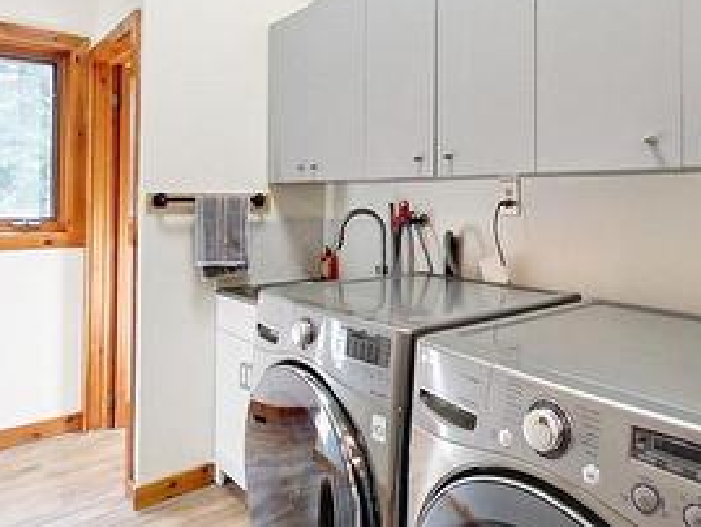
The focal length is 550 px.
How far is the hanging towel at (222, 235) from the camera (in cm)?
229.7
